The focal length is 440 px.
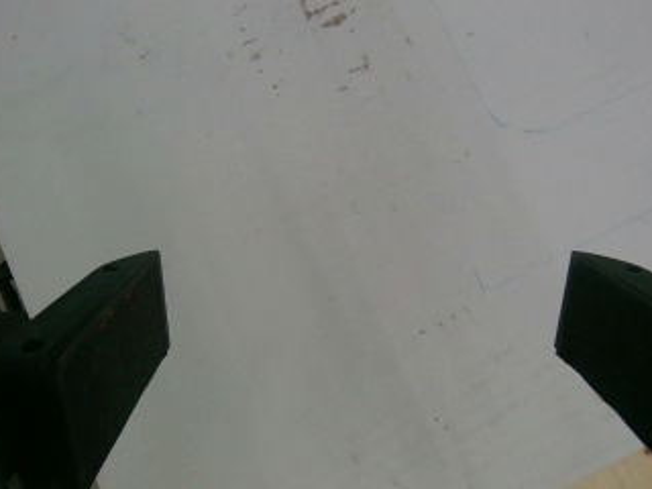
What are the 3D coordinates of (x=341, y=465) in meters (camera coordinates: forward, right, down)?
(0.254, 0.009, 0.127)

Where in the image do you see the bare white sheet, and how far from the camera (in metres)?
(316, 204), 0.265 metres

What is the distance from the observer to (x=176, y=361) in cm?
25.5

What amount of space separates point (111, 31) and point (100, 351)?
0.266 metres

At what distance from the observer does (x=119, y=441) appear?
0.250 metres

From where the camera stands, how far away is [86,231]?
0.848 feet

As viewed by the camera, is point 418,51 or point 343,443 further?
point 418,51

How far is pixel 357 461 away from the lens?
0.834ft

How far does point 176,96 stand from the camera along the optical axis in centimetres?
26.7

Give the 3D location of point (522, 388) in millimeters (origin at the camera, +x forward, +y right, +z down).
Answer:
(261, 116, 85)

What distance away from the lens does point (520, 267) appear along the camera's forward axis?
26.7 cm

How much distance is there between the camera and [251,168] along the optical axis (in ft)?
0.870

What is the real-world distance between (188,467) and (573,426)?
0.225 m

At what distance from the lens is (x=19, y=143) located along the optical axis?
10.27 inches

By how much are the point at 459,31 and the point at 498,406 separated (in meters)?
0.230

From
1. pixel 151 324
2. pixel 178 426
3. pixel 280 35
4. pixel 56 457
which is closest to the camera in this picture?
pixel 56 457

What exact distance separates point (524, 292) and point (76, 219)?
0.270 metres

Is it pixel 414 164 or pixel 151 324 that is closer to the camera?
pixel 151 324
